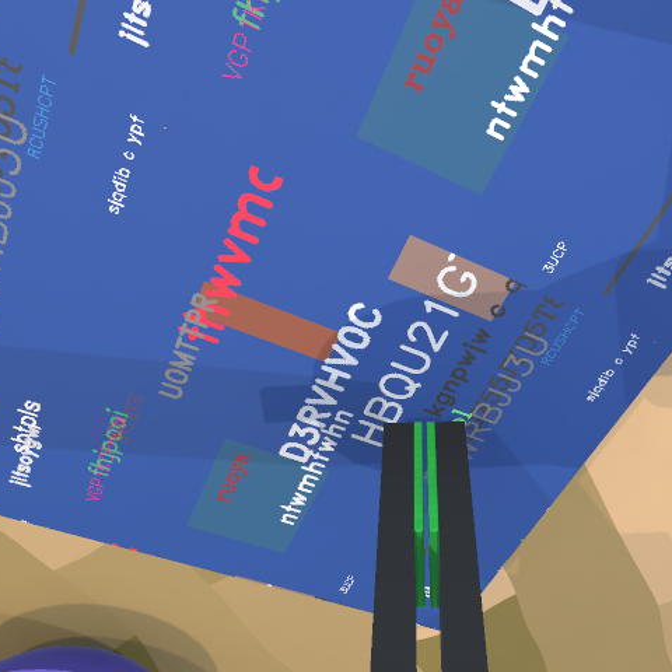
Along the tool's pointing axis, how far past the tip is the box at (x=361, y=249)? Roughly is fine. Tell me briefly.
Roughly 1 centimeter ahead of the tips.
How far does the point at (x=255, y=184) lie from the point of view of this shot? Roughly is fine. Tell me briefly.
Depth: 13 centimeters.
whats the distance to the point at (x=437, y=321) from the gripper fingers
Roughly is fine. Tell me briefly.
3 centimeters.
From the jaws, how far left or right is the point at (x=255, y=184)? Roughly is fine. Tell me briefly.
That's 3 centimeters to the left.
